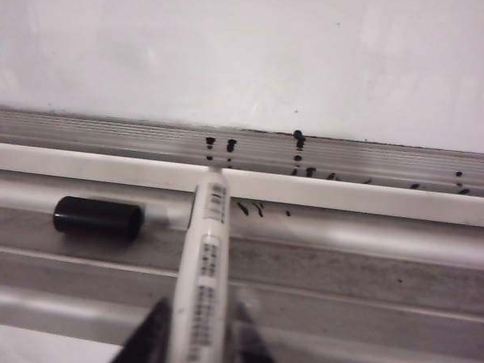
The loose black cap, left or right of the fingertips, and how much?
0.043 metres to the left
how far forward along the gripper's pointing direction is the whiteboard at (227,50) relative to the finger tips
0.055 metres
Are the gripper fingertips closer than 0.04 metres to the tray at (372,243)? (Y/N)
N
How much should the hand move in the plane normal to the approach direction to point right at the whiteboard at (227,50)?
0.008 metres to the right and 0.071 metres up
